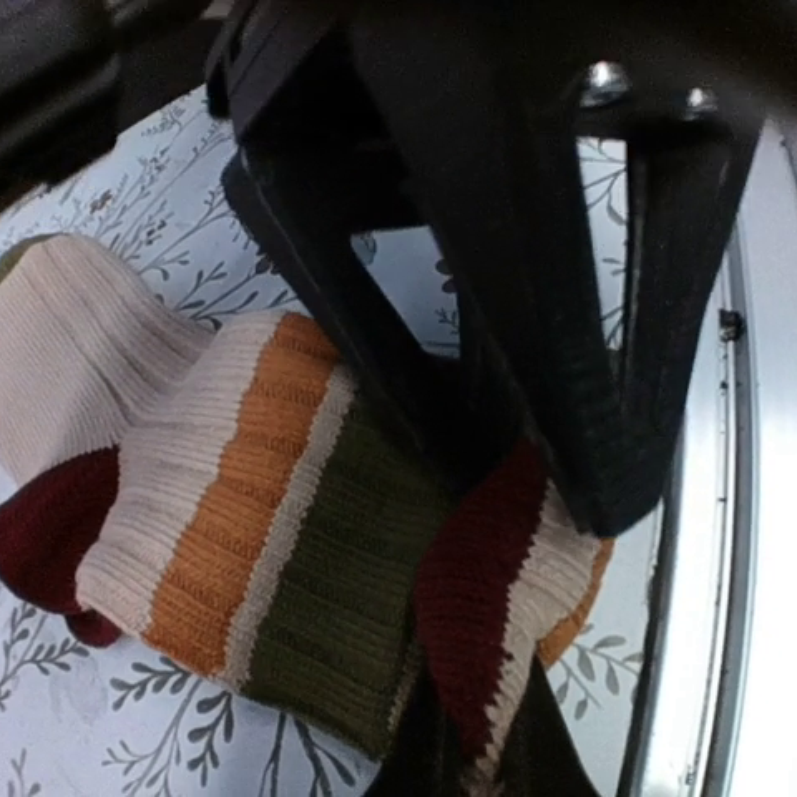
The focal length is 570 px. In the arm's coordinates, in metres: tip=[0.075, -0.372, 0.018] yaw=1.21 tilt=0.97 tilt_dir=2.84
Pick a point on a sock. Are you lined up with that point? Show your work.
Sock: at (72, 349)
Where the gripper would land if lowered vertically: (483, 677)
Offset right in the image ~ -0.128 m
Offset up in the image ~ 0.081 m
Image right, in the arm's axes = (cos(yaw), sin(yaw)) = (cos(1.21), sin(1.21)) = (0.353, 0.936)
Image up, in the arm's axes = (-sin(yaw), cos(yaw)) = (-0.936, 0.353)
Move = offset right * image right + offset up * image up = -0.128 * (0.353, 0.936) + 0.081 * (-0.936, 0.353) = (-0.121, -0.091) m
Goal = tip + move = (0.075, -0.372) + (-0.121, -0.091) = (-0.046, -0.463) m
Distance to move = sqrt((-0.121)**2 + (-0.091)**2) = 0.151 m
Lined up (within 0.02 m)? 0.151 >= 0.02, so no
